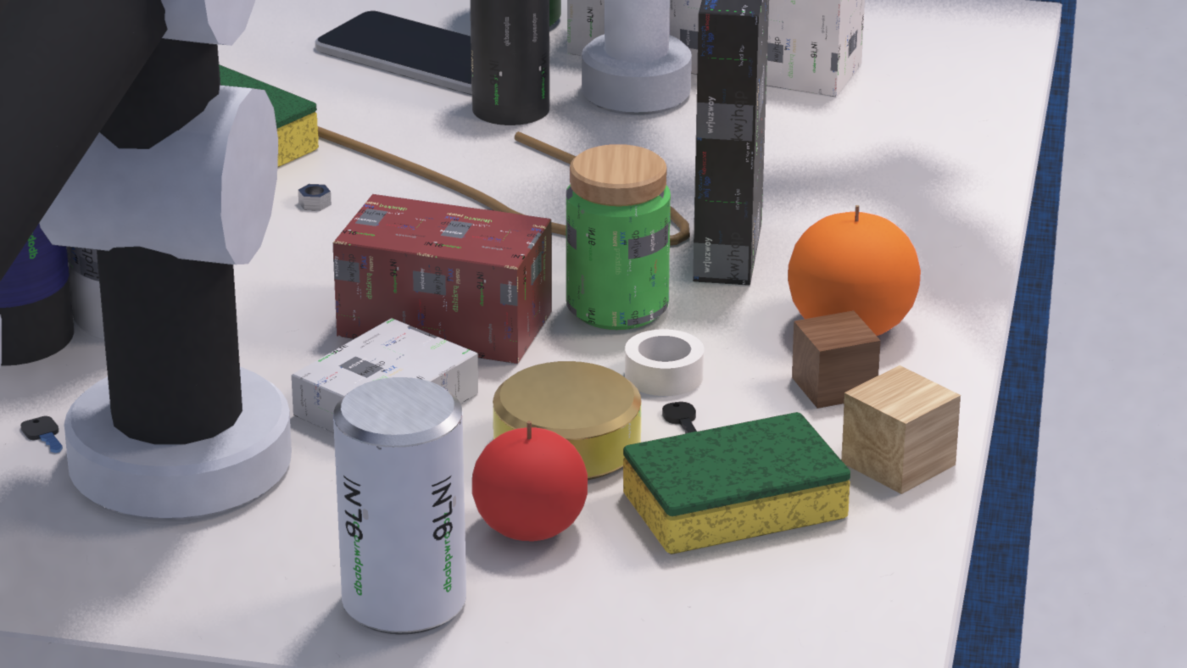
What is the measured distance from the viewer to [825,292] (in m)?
1.825

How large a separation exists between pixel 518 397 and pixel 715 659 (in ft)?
0.772

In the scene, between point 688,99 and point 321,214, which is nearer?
point 321,214

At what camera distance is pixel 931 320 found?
1886 millimetres

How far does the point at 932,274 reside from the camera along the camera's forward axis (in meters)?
1.939

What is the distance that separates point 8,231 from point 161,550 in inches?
10.93

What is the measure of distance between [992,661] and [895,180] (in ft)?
2.372

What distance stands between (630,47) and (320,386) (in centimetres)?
48.0

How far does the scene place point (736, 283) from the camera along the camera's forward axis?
1.925 meters

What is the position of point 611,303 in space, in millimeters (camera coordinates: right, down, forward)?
(11, -19, 1859)

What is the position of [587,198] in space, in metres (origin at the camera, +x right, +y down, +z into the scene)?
(-0.004, -0.082, 1.834)

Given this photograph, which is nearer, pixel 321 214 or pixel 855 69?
pixel 321 214

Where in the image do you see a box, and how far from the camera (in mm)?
(729, 138), 1876 mm

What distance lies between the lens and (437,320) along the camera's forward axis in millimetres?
1838

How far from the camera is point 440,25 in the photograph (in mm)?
2285

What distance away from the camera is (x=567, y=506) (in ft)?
5.386

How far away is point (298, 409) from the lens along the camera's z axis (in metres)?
1.778

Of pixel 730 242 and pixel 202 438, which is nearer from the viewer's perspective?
pixel 202 438
